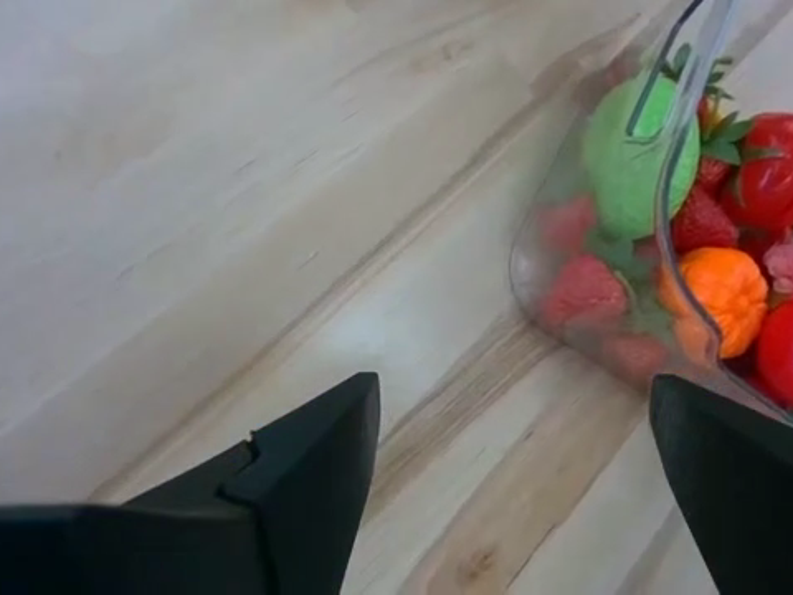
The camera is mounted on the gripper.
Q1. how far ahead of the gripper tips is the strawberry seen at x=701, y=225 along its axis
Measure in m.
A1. roughly 0.141m

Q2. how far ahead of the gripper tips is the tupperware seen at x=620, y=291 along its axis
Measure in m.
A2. roughly 0.110m

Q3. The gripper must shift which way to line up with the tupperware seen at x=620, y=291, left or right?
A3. right

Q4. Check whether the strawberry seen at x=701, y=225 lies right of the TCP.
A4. yep

